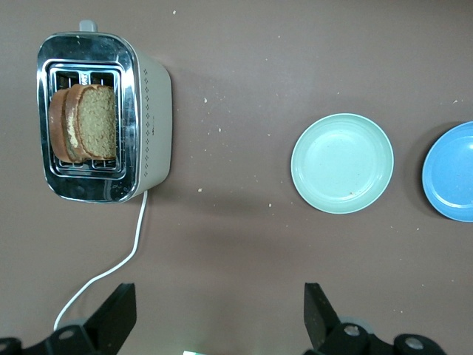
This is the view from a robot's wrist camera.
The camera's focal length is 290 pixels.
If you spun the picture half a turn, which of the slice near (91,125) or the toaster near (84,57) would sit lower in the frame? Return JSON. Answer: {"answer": "the toaster"}
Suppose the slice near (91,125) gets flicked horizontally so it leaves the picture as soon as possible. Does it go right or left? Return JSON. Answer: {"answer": "left"}
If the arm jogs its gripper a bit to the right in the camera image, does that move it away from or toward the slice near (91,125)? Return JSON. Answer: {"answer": "away from"}
